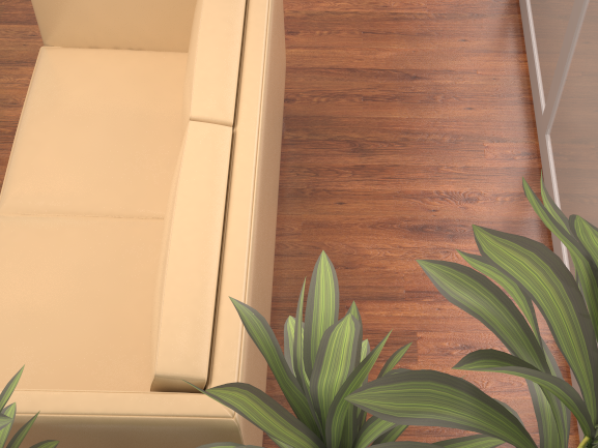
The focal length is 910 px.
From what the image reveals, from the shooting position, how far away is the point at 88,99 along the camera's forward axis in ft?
10.4

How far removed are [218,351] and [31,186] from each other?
3.71 ft

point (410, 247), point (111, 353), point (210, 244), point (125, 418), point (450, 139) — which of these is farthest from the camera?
point (450, 139)

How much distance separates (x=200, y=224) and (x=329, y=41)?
1.84m

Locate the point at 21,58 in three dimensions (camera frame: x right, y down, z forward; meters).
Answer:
(-1.15, -0.68, 3.94)

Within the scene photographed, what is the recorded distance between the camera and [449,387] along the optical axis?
1071 mm

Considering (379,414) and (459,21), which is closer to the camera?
(379,414)

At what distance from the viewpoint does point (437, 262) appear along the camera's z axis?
1.09 metres

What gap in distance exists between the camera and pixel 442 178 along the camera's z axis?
3497mm

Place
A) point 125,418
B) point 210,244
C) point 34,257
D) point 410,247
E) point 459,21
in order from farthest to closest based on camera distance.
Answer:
point 459,21 → point 410,247 → point 34,257 → point 210,244 → point 125,418

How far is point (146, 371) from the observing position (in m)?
2.56

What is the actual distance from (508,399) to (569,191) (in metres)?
0.74

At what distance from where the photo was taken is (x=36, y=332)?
2622 millimetres

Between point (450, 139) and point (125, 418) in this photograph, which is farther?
point (450, 139)

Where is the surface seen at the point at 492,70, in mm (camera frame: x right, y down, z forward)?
(806, -633, 3846)

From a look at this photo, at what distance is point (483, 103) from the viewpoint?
3.73 m

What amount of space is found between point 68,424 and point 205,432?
1.02 feet

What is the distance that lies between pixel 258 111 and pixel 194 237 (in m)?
0.49

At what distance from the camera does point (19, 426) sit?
208 cm

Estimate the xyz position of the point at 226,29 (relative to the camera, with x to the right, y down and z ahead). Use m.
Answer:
(-0.21, -0.57, 2.78)

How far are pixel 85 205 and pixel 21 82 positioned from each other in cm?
116

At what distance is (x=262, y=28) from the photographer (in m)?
2.83

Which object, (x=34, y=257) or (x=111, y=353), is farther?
(x=34, y=257)
